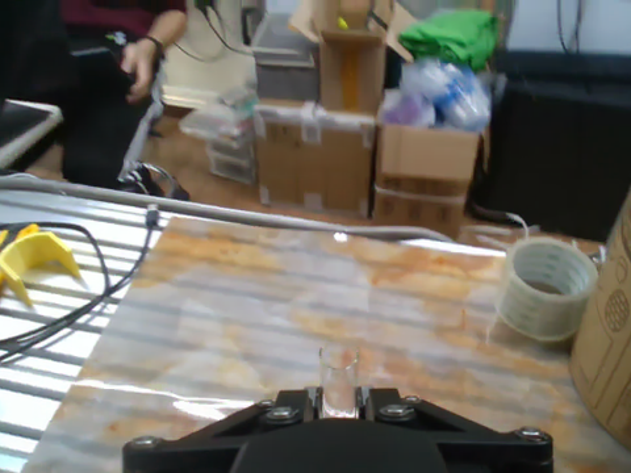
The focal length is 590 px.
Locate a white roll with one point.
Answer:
(550, 289)

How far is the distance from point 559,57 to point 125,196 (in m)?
1.49

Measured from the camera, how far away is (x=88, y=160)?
1.38 meters

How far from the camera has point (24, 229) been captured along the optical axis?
2.521ft

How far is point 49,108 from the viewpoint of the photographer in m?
1.07

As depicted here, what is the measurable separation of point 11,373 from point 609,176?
5.380ft

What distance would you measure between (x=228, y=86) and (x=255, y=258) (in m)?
1.72

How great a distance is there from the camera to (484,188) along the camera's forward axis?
1886mm

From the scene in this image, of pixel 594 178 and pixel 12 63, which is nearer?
pixel 12 63

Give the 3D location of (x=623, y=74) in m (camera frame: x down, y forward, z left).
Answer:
(-0.490, 1.747, -0.929)

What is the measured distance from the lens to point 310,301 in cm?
67.9

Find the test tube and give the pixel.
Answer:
[339,375]

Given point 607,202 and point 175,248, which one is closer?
point 175,248

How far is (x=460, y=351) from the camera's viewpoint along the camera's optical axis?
0.62 meters

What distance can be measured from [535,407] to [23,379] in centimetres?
49.7

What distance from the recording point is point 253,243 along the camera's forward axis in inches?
29.79

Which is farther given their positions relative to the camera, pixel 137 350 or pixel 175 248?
pixel 175 248

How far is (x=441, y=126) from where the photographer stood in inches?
68.63

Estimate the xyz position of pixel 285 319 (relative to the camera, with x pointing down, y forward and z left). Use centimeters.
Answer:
(9.2, 65.7, 3.2)
